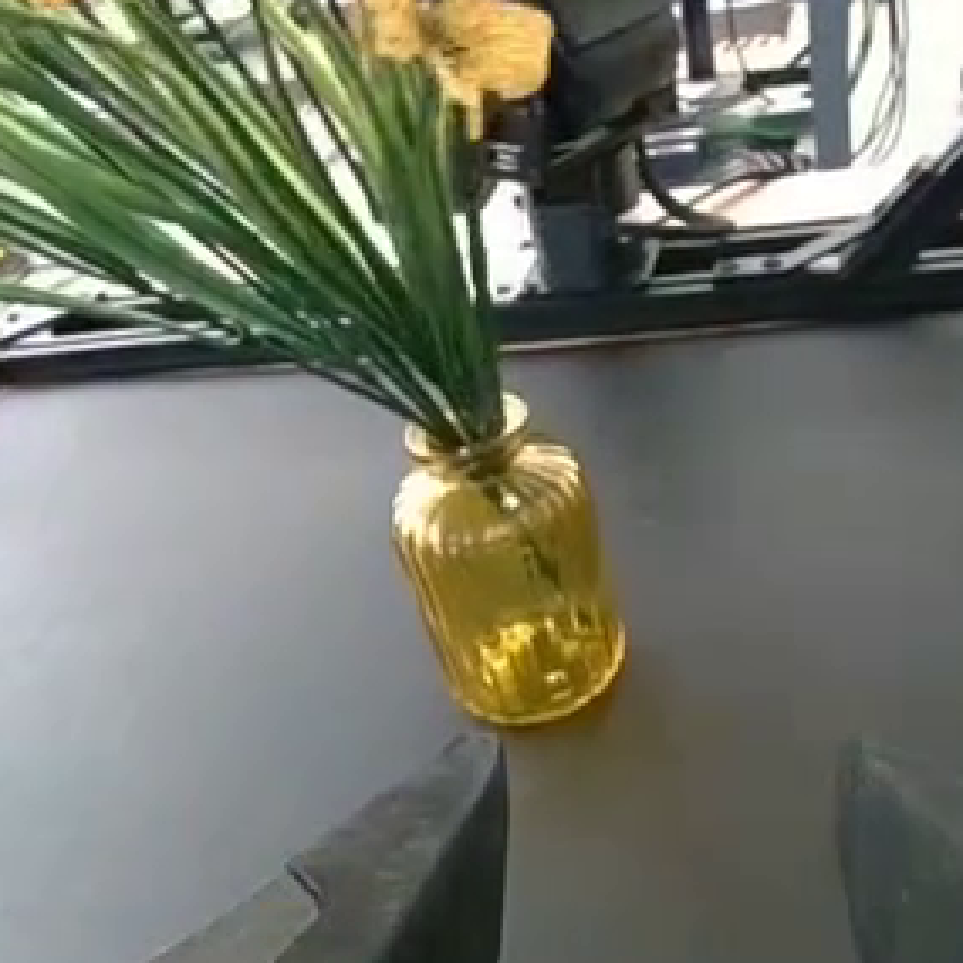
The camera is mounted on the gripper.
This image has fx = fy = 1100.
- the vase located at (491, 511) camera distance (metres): 0.306
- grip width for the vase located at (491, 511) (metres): 0.056
